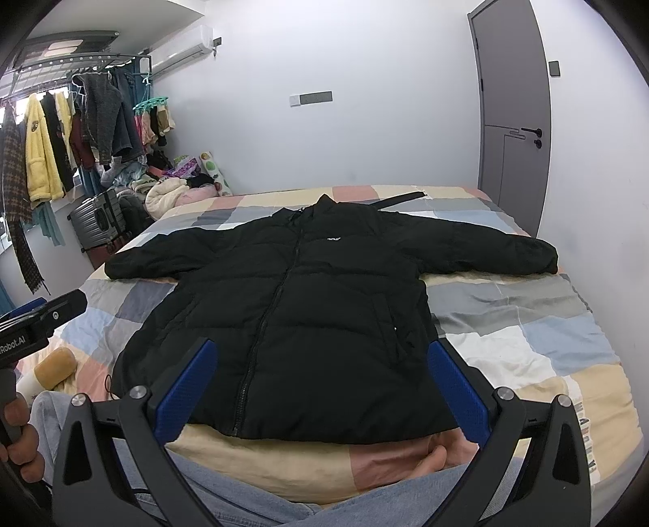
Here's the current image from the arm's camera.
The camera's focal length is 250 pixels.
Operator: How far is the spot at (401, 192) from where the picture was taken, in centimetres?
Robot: roughly 101.3cm
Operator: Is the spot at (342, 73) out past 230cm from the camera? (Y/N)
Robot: N
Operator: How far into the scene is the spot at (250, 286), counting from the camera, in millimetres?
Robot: roughly 493mm
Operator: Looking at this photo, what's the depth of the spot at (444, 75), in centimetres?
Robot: roughly 135.7cm
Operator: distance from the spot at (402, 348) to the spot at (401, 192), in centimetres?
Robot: roughly 84.5cm
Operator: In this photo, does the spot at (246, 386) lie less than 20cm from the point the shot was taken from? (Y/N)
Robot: N
